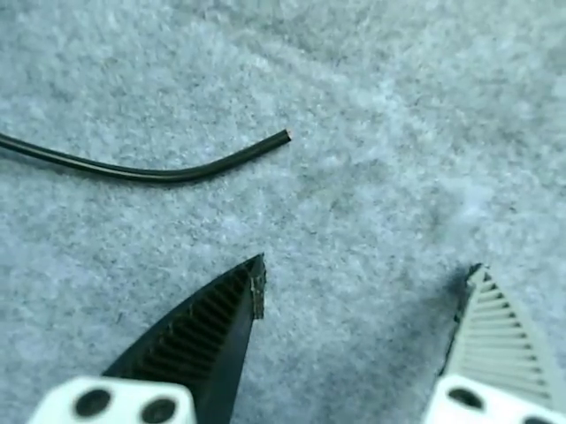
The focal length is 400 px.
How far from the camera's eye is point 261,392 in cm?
15.6

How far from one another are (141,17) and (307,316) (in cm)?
12.1

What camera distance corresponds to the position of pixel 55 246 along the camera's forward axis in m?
0.147

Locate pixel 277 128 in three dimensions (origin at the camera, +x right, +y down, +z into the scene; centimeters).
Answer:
(-0.2, -2.9, 14.1)

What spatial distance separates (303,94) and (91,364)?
0.126 meters

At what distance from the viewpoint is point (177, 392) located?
7.2 cm

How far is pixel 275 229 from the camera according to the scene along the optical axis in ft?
0.479

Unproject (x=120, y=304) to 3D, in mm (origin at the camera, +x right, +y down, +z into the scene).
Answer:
(-61, 35, 150)

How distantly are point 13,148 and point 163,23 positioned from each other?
0.217 feet

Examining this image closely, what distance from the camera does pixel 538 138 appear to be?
0.141 m

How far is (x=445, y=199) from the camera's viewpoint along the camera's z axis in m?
0.144

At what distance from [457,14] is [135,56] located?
0.110 meters

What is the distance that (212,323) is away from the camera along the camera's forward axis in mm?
99

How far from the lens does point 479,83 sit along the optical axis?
13.8 cm

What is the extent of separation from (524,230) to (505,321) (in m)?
0.062

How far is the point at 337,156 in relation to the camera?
0.142 meters

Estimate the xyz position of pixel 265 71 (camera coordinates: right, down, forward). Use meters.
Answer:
(-0.006, -0.048, 0.138)

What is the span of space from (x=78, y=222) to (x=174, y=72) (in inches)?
2.52
